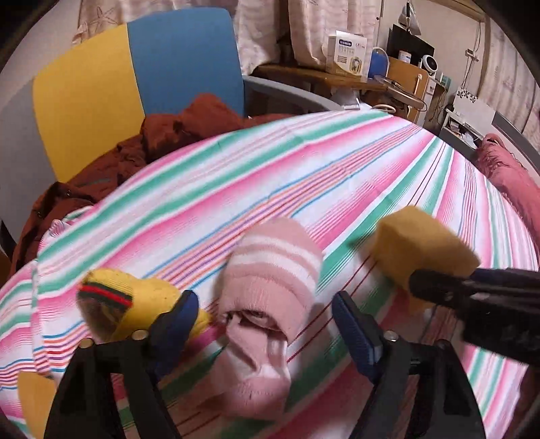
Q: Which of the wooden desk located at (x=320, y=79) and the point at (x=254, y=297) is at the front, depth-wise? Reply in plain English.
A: In the depth comparison of the wooden desk located at (x=320, y=79) and the point at (x=254, y=297), the closer one is the point at (x=254, y=297).
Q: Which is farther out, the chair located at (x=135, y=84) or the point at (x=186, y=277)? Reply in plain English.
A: As for the chair located at (x=135, y=84) and the point at (x=186, y=277), the farther away is the chair located at (x=135, y=84).
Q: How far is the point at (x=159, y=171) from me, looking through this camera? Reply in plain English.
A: The depth of the point at (x=159, y=171) is 19.5 cm.
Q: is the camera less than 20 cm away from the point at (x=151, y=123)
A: No.
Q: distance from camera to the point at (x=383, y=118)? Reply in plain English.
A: Seen from the camera, the point at (x=383, y=118) lies at a depth of 33.5 cm.
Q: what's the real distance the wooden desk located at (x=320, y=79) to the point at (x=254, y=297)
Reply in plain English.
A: The straight-line distance between the wooden desk located at (x=320, y=79) and the point at (x=254, y=297) is 76.5 cm.
